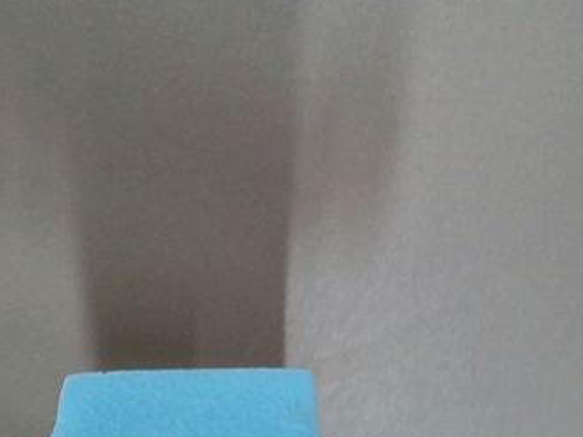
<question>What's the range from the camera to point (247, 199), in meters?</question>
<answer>Roughly 0.211 meters</answer>
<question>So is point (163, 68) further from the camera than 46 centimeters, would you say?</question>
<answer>No</answer>
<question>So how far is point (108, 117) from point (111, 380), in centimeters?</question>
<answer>Roughly 8.6 centimeters</answer>
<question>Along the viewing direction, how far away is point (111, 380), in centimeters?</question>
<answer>Roughly 15.3 centimeters</answer>
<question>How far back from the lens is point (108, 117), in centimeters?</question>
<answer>Roughly 20.5 centimeters</answer>
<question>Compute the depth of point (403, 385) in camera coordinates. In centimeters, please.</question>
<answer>Roughly 22.4 centimeters</answer>
